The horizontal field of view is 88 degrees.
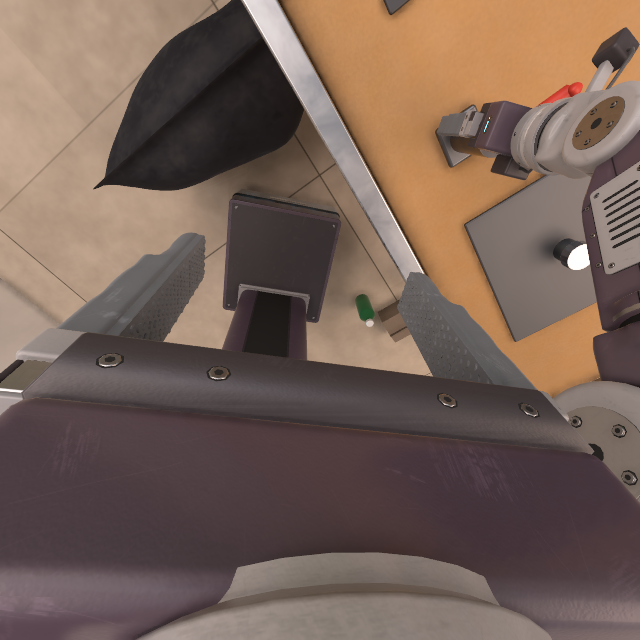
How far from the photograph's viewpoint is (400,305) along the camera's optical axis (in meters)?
0.192

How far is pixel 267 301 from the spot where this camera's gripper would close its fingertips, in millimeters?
1045

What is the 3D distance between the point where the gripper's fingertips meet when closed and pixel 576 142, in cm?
27.0

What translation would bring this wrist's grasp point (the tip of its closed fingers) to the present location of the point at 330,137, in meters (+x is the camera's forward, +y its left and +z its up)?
(0.332, -0.023, 0.258)

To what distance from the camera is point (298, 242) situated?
1.201 meters

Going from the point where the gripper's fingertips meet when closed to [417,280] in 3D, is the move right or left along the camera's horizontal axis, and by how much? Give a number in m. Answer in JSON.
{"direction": "right", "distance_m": 0.058}

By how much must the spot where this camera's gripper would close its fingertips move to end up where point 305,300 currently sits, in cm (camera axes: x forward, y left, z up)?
(111.7, 5.0, 5.1)

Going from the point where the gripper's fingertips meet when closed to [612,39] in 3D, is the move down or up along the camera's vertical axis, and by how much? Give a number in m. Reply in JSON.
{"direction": "up", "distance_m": 0.236}

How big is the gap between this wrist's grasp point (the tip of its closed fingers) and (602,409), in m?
0.187

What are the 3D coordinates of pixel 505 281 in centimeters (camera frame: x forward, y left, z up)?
(68.8, -38.4, 8.0)

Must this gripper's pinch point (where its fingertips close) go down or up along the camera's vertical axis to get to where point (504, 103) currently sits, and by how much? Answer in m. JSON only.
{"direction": "up", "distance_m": 0.207}

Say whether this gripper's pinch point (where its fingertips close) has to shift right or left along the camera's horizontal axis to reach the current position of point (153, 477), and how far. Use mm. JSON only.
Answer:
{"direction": "left", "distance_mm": 17}

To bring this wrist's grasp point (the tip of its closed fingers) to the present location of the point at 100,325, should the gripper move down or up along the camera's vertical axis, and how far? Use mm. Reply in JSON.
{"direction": "down", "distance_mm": 27}

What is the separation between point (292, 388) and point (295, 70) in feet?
1.792

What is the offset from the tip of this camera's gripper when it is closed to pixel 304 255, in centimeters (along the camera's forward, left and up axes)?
(104.3, 5.1, 21.3)

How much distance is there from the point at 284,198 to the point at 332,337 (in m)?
0.730

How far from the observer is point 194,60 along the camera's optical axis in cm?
73.1

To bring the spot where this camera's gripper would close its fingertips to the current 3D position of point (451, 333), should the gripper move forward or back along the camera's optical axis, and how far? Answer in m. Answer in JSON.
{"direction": "back", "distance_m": 0.050}

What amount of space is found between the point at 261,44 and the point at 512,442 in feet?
2.905

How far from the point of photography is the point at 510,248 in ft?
2.139
